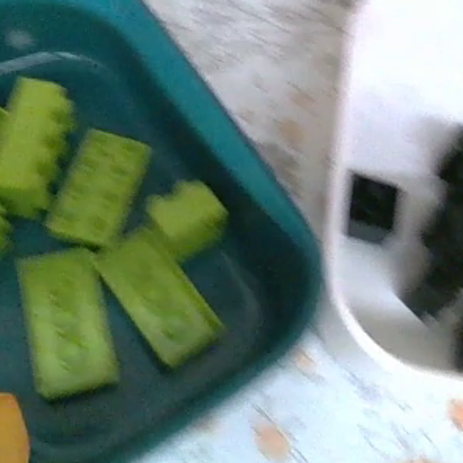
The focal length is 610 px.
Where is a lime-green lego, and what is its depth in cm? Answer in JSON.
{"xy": [71, 347], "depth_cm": 27.4}
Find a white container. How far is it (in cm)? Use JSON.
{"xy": [438, 61], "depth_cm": 41.9}
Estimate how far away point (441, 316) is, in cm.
33.7
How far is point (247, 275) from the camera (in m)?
0.320
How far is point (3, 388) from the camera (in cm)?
26.9
